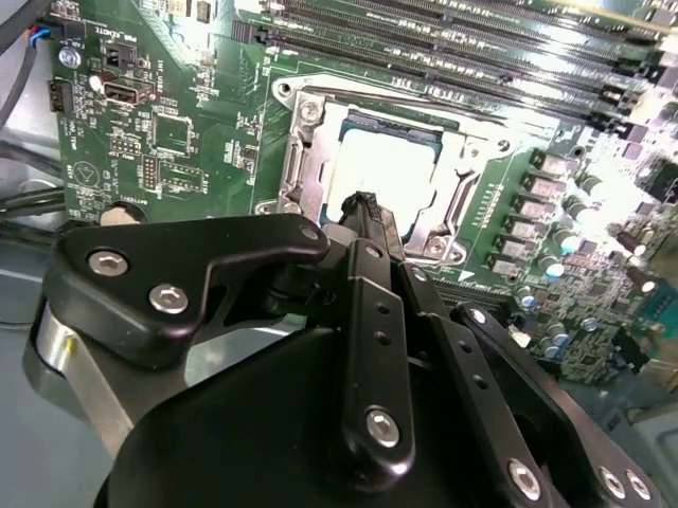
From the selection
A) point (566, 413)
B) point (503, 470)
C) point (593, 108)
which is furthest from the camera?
point (593, 108)

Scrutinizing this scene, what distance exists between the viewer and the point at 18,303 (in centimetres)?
20.3

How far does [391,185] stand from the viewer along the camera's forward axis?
0.182 meters

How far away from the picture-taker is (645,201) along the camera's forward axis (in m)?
0.187

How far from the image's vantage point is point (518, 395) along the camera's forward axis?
0.337ft

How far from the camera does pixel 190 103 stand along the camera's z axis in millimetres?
177

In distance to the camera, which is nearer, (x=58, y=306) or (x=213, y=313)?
(x=58, y=306)

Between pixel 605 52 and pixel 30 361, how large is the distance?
0.203 m

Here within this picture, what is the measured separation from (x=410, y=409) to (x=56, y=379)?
66 mm

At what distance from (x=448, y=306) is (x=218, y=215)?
0.407 ft

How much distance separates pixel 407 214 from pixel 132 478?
0.508ft

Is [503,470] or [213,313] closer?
[503,470]

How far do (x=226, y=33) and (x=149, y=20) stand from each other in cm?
3.0

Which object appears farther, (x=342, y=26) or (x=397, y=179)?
(x=397, y=179)

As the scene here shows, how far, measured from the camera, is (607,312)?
21.8cm

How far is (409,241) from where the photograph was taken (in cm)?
19.6

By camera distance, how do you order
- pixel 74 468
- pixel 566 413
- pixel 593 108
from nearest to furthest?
pixel 566 413 < pixel 74 468 < pixel 593 108

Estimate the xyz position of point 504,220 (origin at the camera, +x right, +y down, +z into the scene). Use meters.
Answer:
(0.078, -0.014, 0.196)

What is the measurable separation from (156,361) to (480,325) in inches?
3.39

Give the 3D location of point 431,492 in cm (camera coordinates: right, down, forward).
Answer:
(1.5, 3.9, 6.6)

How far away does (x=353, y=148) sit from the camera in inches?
6.89

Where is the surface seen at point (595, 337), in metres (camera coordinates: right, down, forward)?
(0.140, 0.047, 0.226)

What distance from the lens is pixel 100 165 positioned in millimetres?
194
